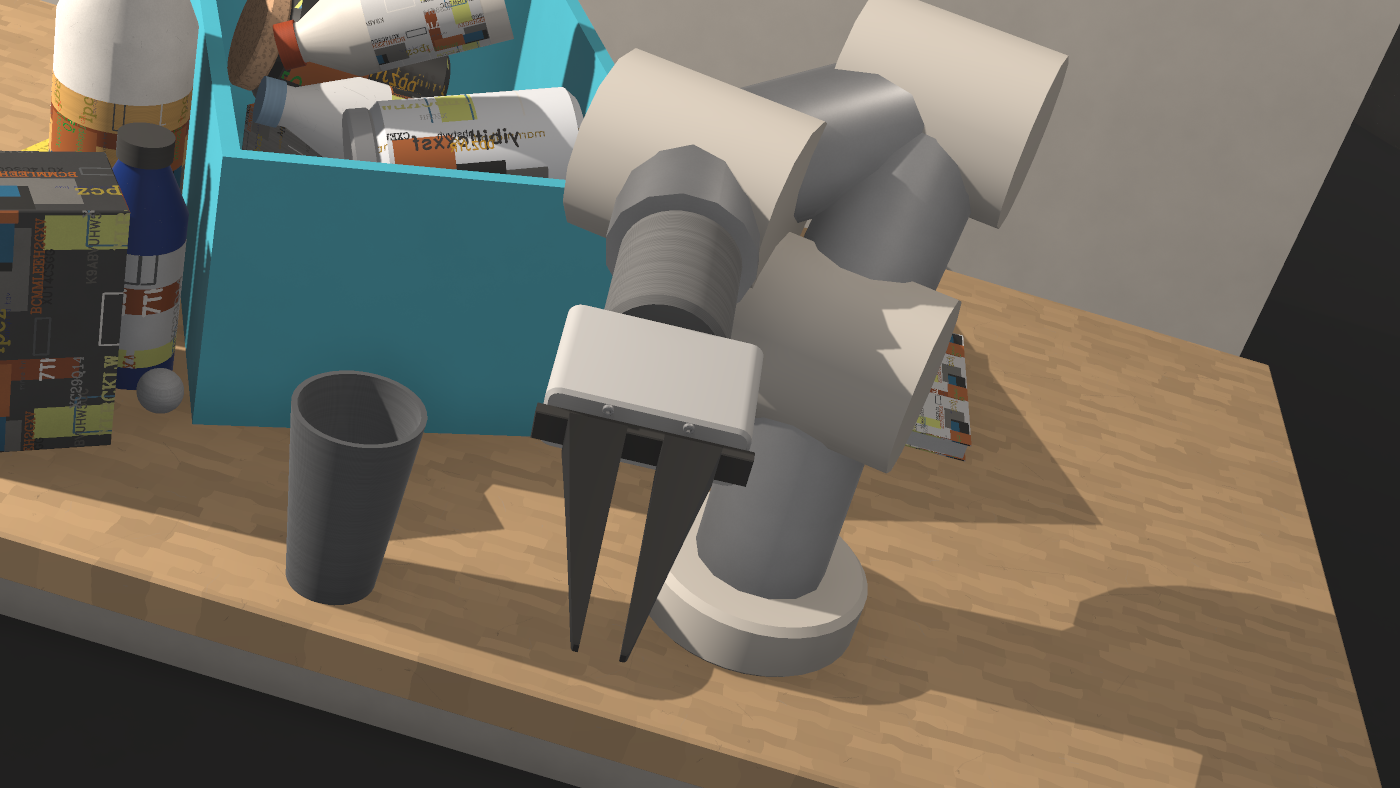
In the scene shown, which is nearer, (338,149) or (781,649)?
(781,649)

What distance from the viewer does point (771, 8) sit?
4.714ft

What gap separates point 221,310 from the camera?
950mm

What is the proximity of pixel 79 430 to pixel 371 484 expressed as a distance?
0.201 meters

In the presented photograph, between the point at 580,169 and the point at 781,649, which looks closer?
the point at 580,169

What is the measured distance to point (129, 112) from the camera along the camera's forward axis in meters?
0.967

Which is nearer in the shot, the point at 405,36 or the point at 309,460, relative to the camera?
the point at 309,460

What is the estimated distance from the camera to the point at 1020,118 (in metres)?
0.859

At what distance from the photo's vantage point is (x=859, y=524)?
1.068m

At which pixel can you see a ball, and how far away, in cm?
(160, 390), 97.2 cm

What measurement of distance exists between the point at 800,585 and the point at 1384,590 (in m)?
2.004

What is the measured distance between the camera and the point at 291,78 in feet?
3.780

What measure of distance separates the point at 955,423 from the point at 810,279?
0.352 metres

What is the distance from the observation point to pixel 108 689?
1.850 meters

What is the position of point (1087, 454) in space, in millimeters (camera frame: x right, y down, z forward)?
(269, 42, 1209)

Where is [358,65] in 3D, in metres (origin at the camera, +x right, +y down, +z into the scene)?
(-0.219, -0.210, 1.115)

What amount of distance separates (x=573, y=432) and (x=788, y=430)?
0.191 m

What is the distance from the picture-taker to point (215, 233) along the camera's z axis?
0.923 m
